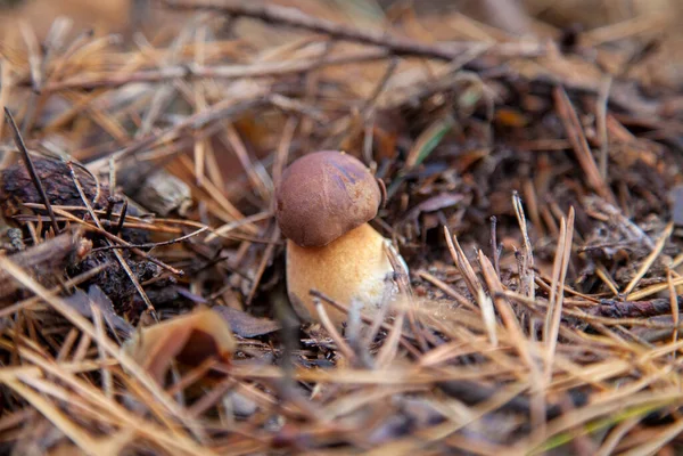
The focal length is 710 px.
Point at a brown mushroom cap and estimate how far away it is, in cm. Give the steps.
Location: (324, 197)
Endpoints: (278, 220), (372, 176)
Apparent size = √((372 - 278)² + (220 - 176)²) = 104 px
Actual size ≈ 3.1 cm
Depth = focal length × actual size / apparent size = 710 × 3.1 / 104 = 21.2 cm
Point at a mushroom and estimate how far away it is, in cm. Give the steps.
Location: (332, 233)
Endpoints: (317, 153), (344, 319)
Apparent size = √((344 - 317)² + (319 - 153)²) = 168 px
Actual size ≈ 5.2 cm
Depth = focal length × actual size / apparent size = 710 × 5.2 / 168 = 22.0 cm
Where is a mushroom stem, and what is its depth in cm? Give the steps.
Location: (339, 273)
Endpoints: (287, 286), (388, 260)
Apparent size = √((388 - 287)² + (286 - 260)²) = 104 px
Actual size ≈ 3.3 cm
Depth = focal length × actual size / apparent size = 710 × 3.3 / 104 = 22.5 cm
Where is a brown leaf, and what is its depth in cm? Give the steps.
Location: (183, 342)
Endpoints: (131, 355), (231, 331)
Apparent size = √((231 - 131)² + (355 - 331)²) = 103 px
Actual size ≈ 2.5 cm
Depth = focal length × actual size / apparent size = 710 × 2.5 / 103 = 17.2 cm
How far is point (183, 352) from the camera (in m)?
0.175
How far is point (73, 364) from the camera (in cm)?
17.7
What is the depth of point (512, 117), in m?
0.294
